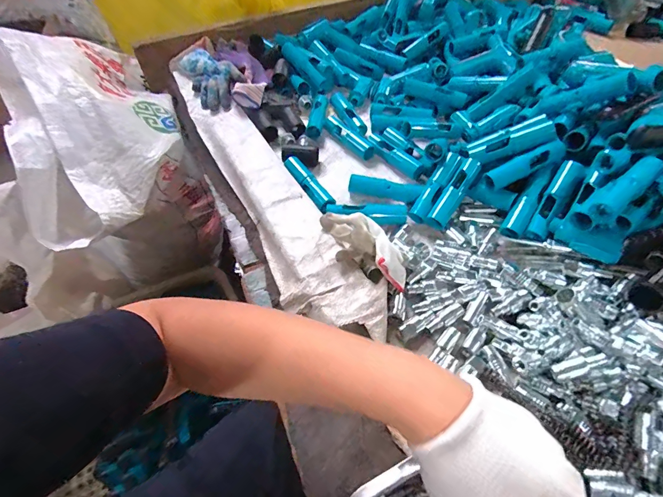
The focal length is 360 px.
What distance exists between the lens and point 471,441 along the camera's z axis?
0.606 feet

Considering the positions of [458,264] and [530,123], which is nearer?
[458,264]

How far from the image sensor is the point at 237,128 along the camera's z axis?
2.101 feet

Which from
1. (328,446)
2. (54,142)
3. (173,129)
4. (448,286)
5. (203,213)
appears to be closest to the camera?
(328,446)

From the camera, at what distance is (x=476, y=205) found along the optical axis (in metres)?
0.561

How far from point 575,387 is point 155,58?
970 mm

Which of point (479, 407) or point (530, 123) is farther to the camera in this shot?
point (530, 123)

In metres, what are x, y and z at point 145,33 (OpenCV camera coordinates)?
(-0.457, -0.529, 0.885)

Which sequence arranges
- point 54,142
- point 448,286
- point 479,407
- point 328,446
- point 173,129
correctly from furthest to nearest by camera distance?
point 173,129, point 54,142, point 448,286, point 328,446, point 479,407

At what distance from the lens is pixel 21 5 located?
68.68 inches

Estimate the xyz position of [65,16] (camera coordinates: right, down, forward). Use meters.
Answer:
(-1.314, -1.148, 1.782)

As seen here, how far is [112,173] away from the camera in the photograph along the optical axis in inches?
21.96

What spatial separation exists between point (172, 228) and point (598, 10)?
3.900 feet

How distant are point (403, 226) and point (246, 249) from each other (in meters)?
0.235

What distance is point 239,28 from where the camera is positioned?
0.808m

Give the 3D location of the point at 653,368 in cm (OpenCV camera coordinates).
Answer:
(31.9, 11.9, 35.6)

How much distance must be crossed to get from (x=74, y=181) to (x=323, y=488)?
0.525 meters

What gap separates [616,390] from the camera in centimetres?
36.9

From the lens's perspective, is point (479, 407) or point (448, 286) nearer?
point (479, 407)

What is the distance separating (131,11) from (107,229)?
2.148 feet

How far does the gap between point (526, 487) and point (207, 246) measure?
0.806 meters

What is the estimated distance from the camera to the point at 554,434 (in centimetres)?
34.1

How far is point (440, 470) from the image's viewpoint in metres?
0.189
